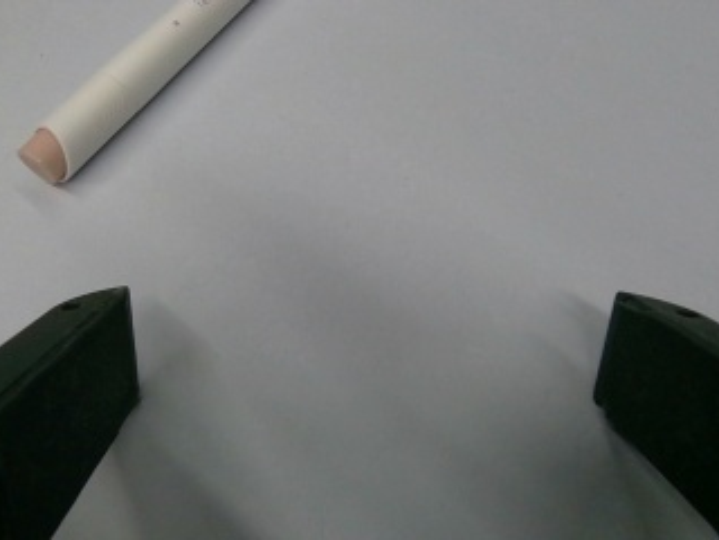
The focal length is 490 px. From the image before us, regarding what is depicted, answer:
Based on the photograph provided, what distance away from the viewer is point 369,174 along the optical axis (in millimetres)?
122

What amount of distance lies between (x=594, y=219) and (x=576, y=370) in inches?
1.52

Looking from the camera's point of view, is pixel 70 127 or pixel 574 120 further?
pixel 574 120

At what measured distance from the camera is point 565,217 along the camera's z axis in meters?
0.12

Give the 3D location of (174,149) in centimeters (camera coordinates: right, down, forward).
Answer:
(-4.7, -3.1, 12.1)

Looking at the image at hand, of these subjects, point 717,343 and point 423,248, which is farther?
point 423,248

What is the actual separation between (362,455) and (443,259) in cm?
4.6

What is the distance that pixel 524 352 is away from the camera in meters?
0.10

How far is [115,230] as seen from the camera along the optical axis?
4.29 inches

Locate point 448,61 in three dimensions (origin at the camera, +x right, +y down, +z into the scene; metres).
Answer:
(0.025, -0.059, 0.142)

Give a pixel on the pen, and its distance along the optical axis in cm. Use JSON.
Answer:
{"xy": [138, 73], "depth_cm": 11.9}

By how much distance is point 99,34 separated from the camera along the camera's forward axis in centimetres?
13.8

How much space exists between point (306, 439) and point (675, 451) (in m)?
0.06

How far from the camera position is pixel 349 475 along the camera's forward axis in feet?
0.30

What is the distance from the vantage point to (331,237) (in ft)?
0.37

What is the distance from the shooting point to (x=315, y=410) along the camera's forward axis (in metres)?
0.10

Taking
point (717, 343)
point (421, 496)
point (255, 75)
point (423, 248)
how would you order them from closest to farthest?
point (717, 343) → point (421, 496) → point (423, 248) → point (255, 75)

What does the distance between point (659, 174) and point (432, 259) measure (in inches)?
2.54
